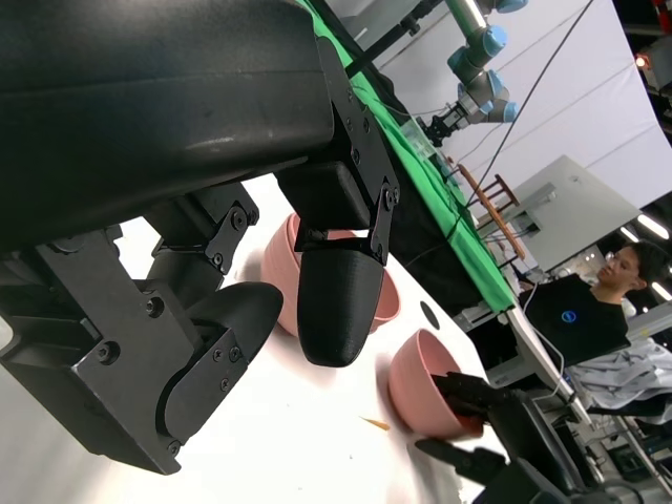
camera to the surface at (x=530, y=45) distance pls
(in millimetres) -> Close to 2031 mm.
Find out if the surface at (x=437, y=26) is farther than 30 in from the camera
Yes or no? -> yes
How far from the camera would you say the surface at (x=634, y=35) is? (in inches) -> 139.6 in, roughly.
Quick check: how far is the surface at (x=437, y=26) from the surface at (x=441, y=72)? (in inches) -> Roughly 7.5 in.
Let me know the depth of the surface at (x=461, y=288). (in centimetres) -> 118.7 cm or so.
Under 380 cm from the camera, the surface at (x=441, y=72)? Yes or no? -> yes
